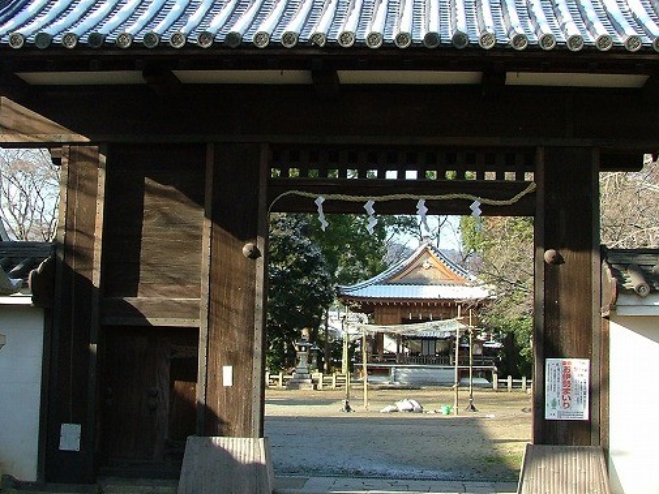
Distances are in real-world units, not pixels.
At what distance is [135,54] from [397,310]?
115 feet

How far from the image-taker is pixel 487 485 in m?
12.6

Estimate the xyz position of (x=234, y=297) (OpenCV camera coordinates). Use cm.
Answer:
(-107, 57, 1118)

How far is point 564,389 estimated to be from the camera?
35.3 feet

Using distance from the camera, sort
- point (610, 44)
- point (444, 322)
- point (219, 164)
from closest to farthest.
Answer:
point (610, 44)
point (219, 164)
point (444, 322)

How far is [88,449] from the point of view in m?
11.1

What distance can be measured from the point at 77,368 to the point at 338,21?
4.90 metres

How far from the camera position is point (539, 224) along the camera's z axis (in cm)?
1097

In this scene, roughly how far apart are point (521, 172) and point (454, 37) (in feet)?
7.45

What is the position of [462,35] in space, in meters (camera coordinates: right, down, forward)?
(1.29, -2.05, 9.55)

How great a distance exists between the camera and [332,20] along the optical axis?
1108 cm

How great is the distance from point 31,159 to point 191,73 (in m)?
35.5

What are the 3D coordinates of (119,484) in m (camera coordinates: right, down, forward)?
(-2.35, 2.66, 11.17)

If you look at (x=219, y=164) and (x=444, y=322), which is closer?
(x=219, y=164)

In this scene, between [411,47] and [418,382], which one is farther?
[418,382]

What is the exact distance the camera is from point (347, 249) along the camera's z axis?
4696 centimetres

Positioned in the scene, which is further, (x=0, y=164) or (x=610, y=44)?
(x=0, y=164)

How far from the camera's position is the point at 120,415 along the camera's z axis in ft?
37.7

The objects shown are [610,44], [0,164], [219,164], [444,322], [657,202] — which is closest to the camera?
[610,44]

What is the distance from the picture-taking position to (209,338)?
1113cm

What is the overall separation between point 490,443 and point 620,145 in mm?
10285

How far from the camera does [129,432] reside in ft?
37.7

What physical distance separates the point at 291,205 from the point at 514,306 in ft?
85.8
